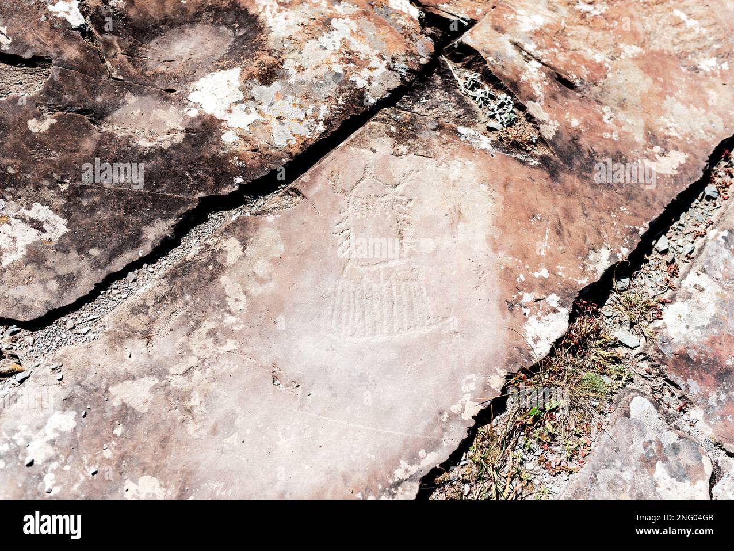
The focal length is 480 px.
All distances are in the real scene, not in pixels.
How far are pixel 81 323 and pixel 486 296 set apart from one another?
1.77 metres

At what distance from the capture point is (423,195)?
2.31 m

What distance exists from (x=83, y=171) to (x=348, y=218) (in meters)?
1.21

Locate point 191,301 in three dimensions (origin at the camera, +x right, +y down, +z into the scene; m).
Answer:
(-0.76, 0.11, 2.09)

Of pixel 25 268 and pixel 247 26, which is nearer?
pixel 25 268

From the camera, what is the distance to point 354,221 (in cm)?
225

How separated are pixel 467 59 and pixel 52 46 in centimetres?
209

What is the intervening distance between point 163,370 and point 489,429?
1.47m

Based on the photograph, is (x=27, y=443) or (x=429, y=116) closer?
(x=27, y=443)

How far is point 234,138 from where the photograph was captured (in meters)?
2.29

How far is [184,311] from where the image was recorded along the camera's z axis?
82.0 inches

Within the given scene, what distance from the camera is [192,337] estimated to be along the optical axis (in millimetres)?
2058

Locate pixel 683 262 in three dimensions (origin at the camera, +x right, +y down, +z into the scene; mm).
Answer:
(1699, -68, 2588)

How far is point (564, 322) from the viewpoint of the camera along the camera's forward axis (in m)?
2.27

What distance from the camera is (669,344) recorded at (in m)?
2.45

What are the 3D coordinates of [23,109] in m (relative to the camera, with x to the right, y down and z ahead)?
(-1.58, -0.77, 2.23)

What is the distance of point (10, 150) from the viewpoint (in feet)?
7.09

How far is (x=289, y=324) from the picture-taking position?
211cm

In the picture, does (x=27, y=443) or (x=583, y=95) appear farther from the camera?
(x=583, y=95)

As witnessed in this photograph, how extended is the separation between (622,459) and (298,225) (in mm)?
1891

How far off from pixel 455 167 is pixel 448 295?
2.11 feet
